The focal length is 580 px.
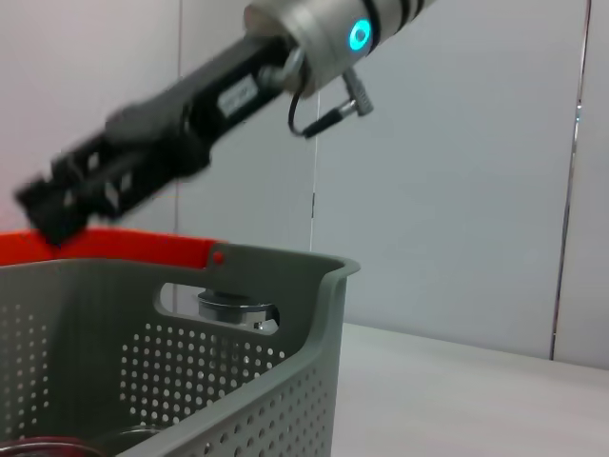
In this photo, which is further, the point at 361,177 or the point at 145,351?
the point at 361,177

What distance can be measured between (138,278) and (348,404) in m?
0.293

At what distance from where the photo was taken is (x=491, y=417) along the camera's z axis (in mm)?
619

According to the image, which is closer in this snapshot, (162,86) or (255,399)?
(255,399)

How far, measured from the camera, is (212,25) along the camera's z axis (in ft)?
2.185

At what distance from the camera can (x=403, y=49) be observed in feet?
2.900

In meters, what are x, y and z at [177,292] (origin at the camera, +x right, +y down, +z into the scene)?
(-0.135, 0.067, 0.646)

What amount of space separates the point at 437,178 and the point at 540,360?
29.6 cm

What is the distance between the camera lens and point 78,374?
1.527 ft

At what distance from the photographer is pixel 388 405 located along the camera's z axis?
0.638 meters

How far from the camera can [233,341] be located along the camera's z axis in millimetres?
434

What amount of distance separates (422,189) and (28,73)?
1.935 ft

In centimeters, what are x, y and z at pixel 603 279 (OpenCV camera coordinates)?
(40.6, 6.2, 77.9)

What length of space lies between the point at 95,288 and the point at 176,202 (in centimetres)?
19.1

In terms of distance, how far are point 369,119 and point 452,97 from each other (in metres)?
0.132

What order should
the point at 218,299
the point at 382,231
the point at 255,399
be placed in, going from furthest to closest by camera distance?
the point at 382,231
the point at 218,299
the point at 255,399

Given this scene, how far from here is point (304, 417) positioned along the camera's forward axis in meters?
0.313

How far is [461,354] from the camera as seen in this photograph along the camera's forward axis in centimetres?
82.4

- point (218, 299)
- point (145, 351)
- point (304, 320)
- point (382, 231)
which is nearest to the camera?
point (304, 320)

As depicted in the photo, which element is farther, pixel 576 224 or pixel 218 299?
pixel 576 224

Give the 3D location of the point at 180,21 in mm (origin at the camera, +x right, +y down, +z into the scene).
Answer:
(-125, -223, 614)

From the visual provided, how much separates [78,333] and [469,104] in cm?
62.7

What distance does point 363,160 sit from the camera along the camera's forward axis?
3.051 feet
